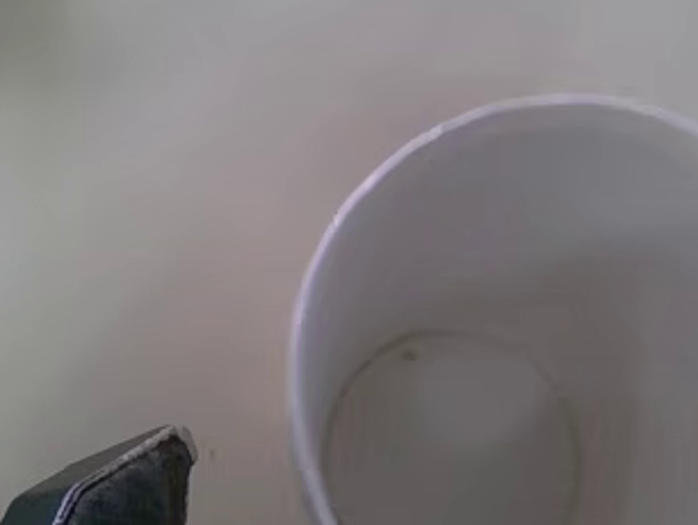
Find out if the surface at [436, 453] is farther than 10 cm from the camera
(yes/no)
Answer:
yes
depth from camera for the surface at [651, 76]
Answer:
21.9 cm
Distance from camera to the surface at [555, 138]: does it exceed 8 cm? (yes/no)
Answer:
yes
